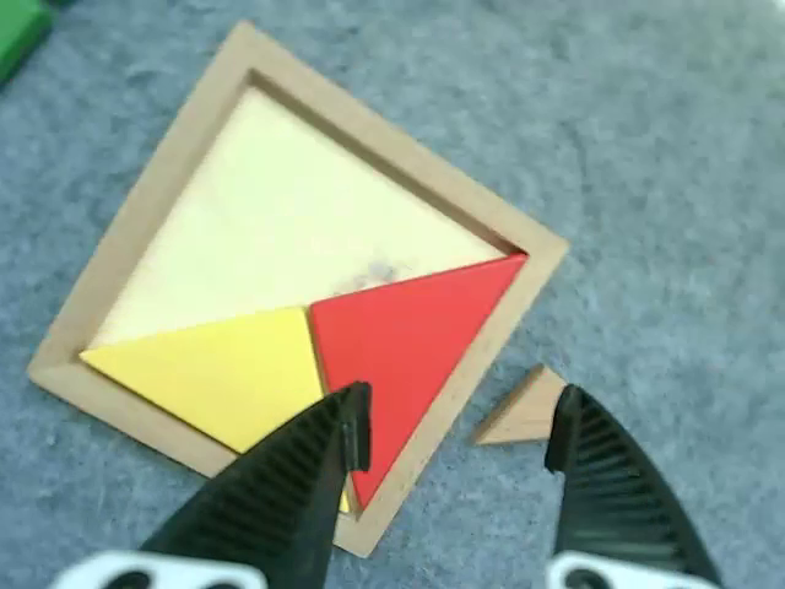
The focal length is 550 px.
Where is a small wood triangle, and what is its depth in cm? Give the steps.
Position in the image: (520, 411)
Endpoints: (502, 443), (561, 379)
Apparent span = sqrt((561 - 502)^2 + (443 - 379)^2) = 87 px
Physical span ≈ 2.8 cm
Depth = focal length * physical span / apparent span = 550 * 2.8 / 87 = 17.7 cm
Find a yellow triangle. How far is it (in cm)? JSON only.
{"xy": [209, 369], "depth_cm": 16.8}
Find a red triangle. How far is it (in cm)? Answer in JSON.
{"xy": [418, 324], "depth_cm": 17.0}
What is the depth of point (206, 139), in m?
0.163
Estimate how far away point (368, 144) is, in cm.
16.6
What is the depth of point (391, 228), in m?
0.173
